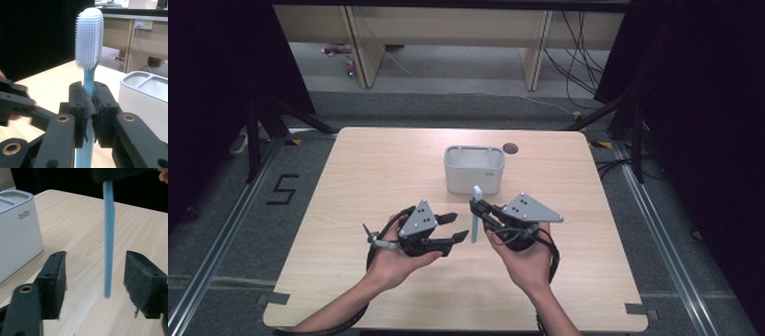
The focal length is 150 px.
Which is further off, the point at 146,101 or the light blue toothbrush at pixel 88,42? -> the point at 146,101
Compute the depth of the point at 97,17 in camera coordinates. [centimeters] -> 7.8 centimeters
Check which of the point at 39,47 and the point at 111,140 is farther from the camera. -> the point at 39,47
